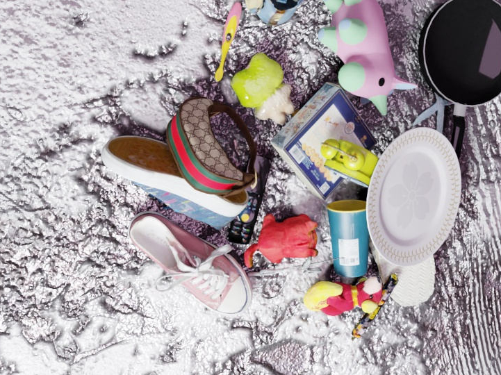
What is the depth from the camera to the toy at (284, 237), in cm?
105.3
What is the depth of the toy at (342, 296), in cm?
110.8
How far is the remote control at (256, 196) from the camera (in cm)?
106.6
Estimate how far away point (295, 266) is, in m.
1.057
